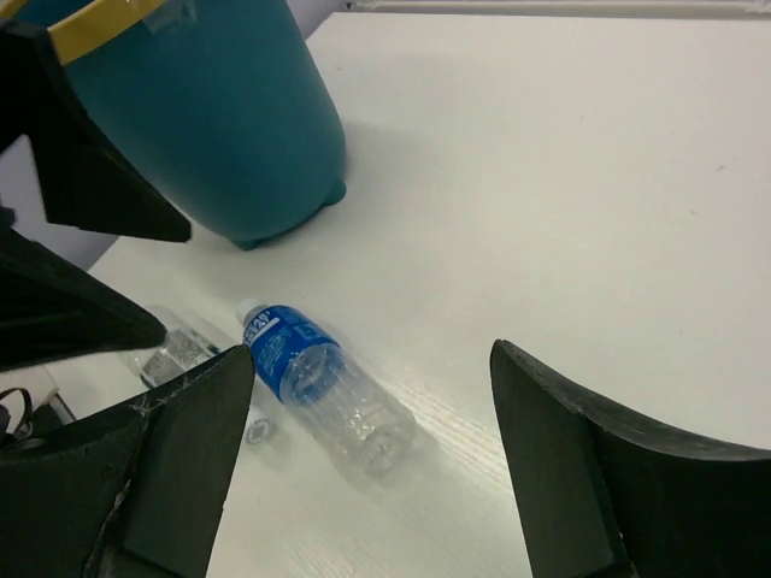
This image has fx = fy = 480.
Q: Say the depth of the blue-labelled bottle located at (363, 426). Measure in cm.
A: 37.9
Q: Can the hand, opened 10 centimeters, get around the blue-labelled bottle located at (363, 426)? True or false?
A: true
